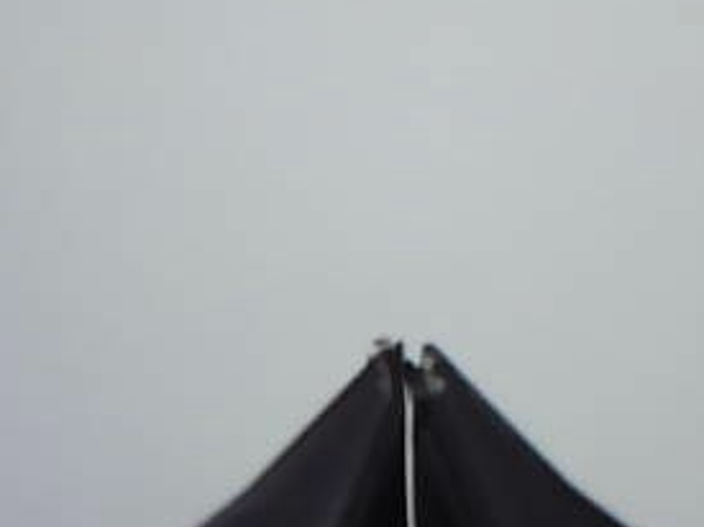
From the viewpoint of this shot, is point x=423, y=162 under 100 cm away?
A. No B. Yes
B
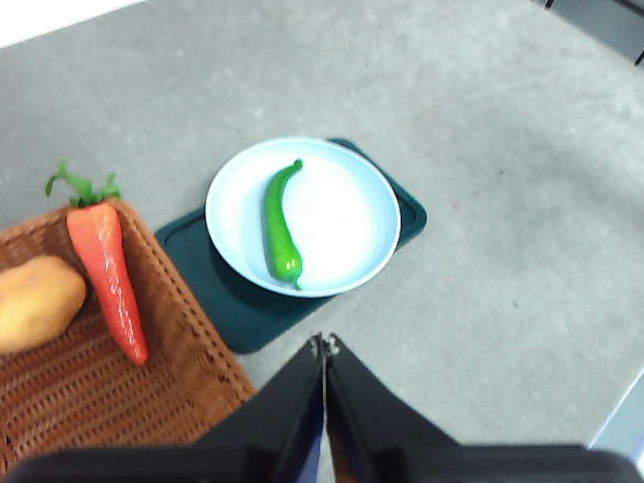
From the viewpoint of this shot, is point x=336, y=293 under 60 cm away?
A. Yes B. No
A
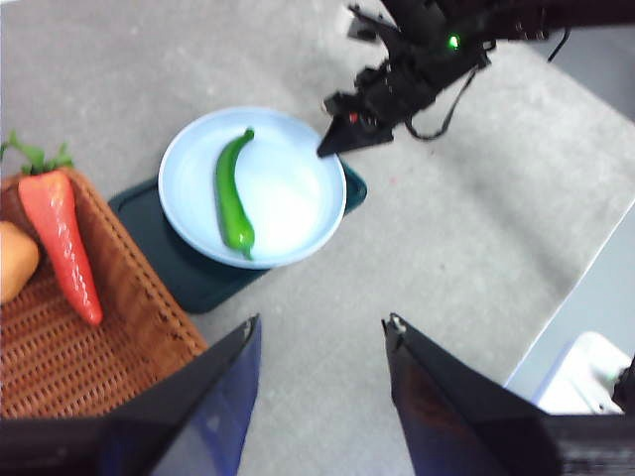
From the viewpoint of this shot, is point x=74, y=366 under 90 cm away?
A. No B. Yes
B
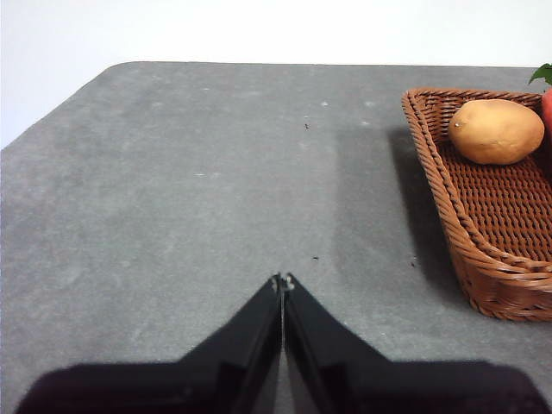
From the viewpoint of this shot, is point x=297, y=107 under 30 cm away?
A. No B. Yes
A
